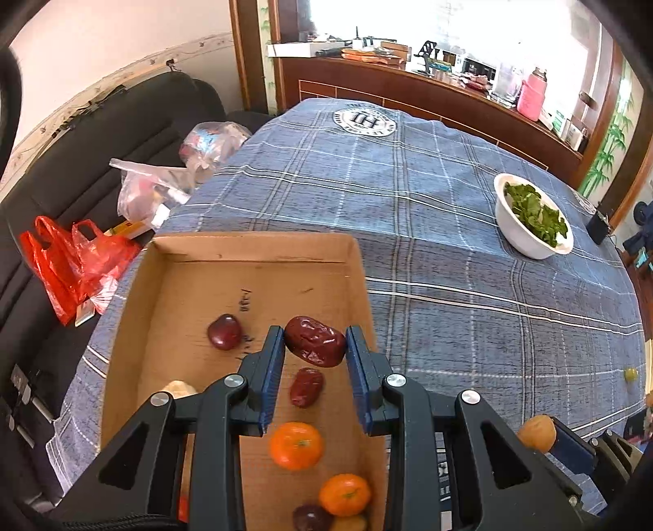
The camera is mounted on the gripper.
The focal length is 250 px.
Prompt: whats closer to the camera the large wrinkled red date at [315, 341] or the dark plum at [223, 332]
Response: The large wrinkled red date is the nearer one.

Prompt: Which one is farther, camera-wise: the spot at [446, 350] or the spot at [108, 201]?
Response: the spot at [108, 201]

Prompt: Camera-to-shallow cardboard tray at [253, 245] range? I need it in cm.
Response: Its depth is about 22.8 cm.

Prompt: Guess how far the spot at [317, 61] is from the lens. I need it in cm.
Response: Close to 68.1 cm.

